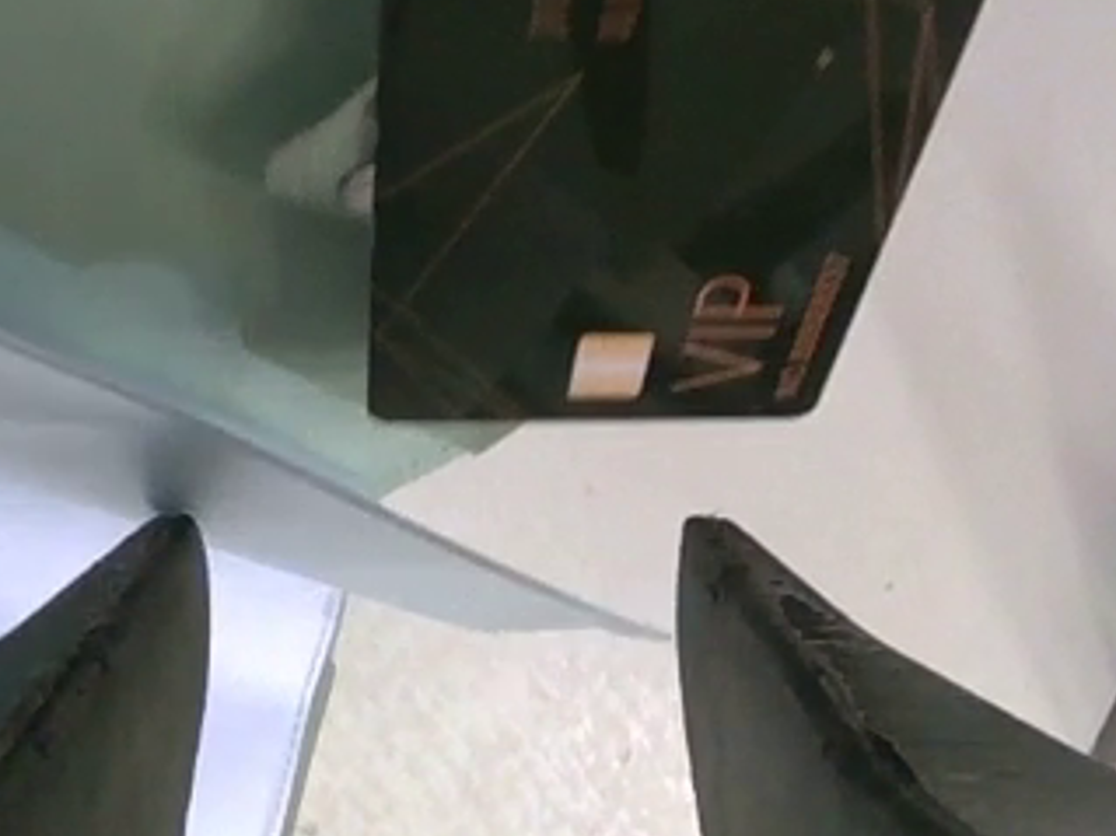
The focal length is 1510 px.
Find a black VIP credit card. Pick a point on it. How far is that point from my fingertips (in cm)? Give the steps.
Where the fingertips would meet: at (439, 548), depth ≈ 14.9 cm
Black VIP credit card: at (659, 110), depth ≈ 14.0 cm
Ahead = object depth - fingertip depth = 14.0 - 14.9 = -0.9 cm
Right of the fingertips ≈ 2.1 cm
Down from the fingertips ≈ -4.2 cm
Distance = √(ahead² + right² + down²) = √((-0.9)² + 2.1² + (-4.2)²) = 4.8 cm
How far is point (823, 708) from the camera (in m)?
0.093
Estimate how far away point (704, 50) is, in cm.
13.5
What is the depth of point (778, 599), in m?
0.115
